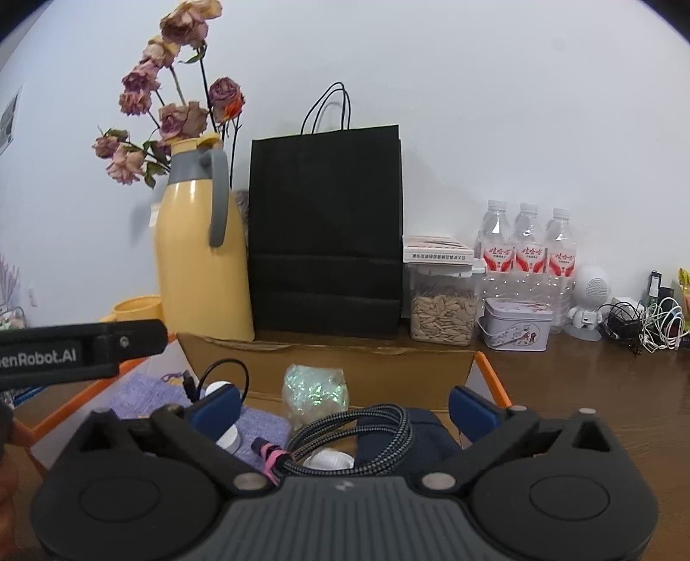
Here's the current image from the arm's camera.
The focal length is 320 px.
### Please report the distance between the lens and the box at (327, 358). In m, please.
Around 0.308 m

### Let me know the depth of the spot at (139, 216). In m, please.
Around 0.687 m

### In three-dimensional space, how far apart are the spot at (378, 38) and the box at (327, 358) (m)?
Around 0.593 m

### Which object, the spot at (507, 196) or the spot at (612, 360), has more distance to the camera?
The spot at (507, 196)

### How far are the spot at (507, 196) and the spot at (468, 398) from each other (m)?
Around 0.518 m

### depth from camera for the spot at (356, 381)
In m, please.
Around 0.312 m

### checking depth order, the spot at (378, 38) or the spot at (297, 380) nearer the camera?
The spot at (297, 380)

